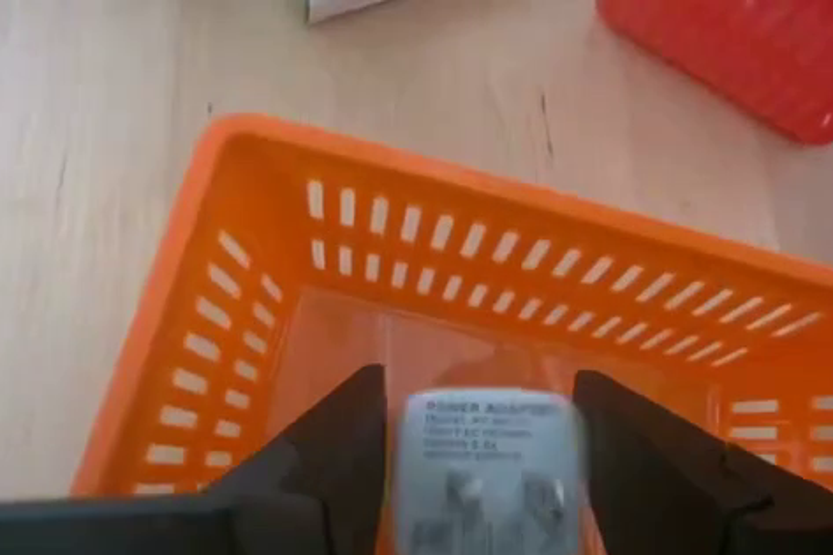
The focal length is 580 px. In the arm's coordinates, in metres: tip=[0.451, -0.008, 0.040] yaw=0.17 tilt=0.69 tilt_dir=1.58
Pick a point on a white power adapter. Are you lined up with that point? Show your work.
White power adapter: pixel (486, 480)
Going straight down, the gripper lands at: (490, 414)
Gap right in the image ≈ -0.004 m
Gap up in the image ≈ -0.012 m
Image right, in the arm's axes = (cos(yaw), sin(yaw)) = (cos(0.17), sin(0.17)) = (0.986, 0.169)
Image up, in the arm's axes = (-sin(yaw), cos(yaw)) = (-0.169, 0.986)
Move = gap right · image right + gap up · image up = -0.004 · (0.986, 0.169) + (-0.012) · (-0.169, 0.986) = (-0.002, -0.013) m
Goal = tip + move = (0.451, -0.008) + (-0.002, -0.013) = (0.449, -0.021) m
Distance to move = √((-0.002)² + (-0.013)²) = 0.013 m
Lined up (within 0.02 m)? 0.013 < 0.02, so yes
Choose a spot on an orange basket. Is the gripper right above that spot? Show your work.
Orange basket: pixel (226, 335)
Going straight down, the gripper lands at: (490, 414)
Gap right in the image ≈ -0.054 m
Gap up in the image ≈ 0.018 m
Image right, in the arm's axes = (cos(yaw), sin(yaw)) = (cos(0.17), sin(0.17)) = (0.986, 0.169)
Image up, in the arm's axes = (-sin(yaw), cos(yaw)) = (-0.169, 0.986)
Move = gap right · image right + gap up · image up = -0.054 · (0.986, 0.169) + 0.018 · (-0.169, 0.986) = (-0.056, 0.009) m
Goal = tip + move = (0.451, -0.008) + (-0.056, 0.009) = (0.395, 0.001) m
Distance to move = √((-0.056)² + 0.009²) = 0.057 m
Lined up (within 0.02 m)? 0.057 ≥ 0.02, so no
